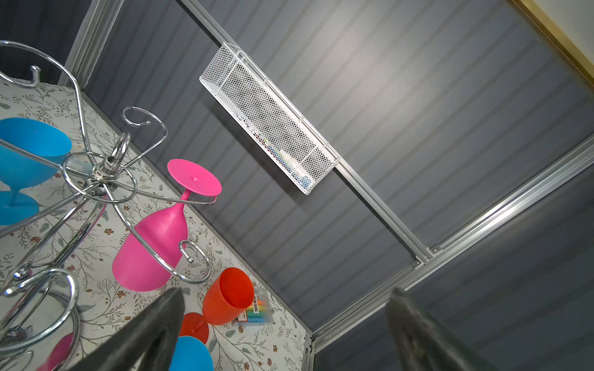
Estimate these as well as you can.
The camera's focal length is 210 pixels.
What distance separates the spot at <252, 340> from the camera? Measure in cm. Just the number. 54.8
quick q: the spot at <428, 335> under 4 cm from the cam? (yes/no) no
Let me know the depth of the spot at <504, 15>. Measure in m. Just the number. 0.463
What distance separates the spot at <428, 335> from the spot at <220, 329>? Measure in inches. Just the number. 22.2
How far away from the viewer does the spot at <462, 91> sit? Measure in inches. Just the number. 20.0
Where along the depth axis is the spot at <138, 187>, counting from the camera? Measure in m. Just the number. 0.622
